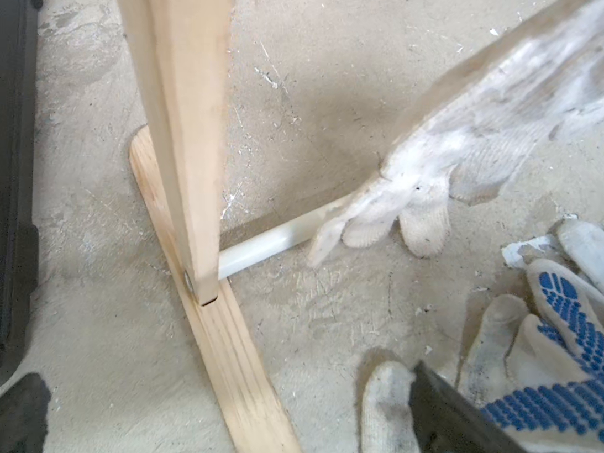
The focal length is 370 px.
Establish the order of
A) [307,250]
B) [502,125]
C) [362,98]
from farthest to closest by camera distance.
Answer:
1. [362,98]
2. [307,250]
3. [502,125]

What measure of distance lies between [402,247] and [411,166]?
0.09 metres

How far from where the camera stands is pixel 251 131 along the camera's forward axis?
0.884ft

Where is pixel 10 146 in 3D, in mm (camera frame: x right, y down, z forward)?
(-172, -43, 188)

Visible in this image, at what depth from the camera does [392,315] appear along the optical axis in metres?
0.24

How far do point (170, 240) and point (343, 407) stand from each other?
0.13 metres

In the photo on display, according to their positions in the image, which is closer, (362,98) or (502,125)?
(502,125)

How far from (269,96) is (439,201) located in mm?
138

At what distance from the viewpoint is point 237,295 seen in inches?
9.12

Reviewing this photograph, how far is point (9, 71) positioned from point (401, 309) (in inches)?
11.11

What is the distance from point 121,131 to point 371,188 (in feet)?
0.61

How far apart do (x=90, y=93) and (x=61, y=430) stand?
0.22m

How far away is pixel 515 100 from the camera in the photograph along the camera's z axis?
13.6 cm

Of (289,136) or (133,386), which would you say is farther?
(289,136)

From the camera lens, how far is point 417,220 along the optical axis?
0.26 metres

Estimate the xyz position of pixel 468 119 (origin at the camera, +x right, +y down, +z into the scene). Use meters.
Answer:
(0.058, -0.037, 0.144)

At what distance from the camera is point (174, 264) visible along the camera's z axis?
8.82 inches

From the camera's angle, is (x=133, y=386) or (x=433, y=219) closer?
(x=133, y=386)

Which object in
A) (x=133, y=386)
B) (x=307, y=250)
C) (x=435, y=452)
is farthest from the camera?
(x=307, y=250)

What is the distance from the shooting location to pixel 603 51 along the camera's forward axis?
12.0cm

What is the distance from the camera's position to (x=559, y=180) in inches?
11.45

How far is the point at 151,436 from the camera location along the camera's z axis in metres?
0.20

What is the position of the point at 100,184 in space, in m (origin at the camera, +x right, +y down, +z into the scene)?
(-0.142, -0.027, 0.239)
